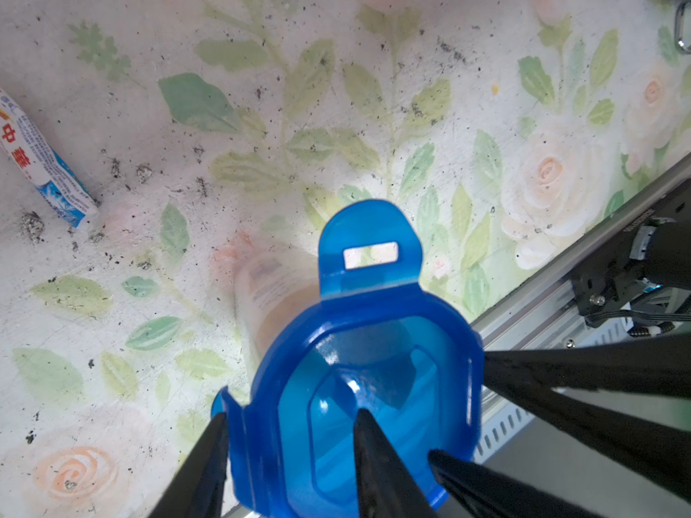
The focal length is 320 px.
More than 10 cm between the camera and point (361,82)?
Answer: yes
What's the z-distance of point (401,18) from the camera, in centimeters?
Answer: I'd say 24.4 cm.
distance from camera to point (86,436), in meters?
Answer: 0.190 m from the camera.
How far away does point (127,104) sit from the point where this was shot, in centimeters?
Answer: Close to 17.3 cm.
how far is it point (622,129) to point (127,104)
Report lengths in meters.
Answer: About 0.454 m, straight-line.
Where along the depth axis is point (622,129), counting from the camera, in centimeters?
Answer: About 36.8 cm from the camera.
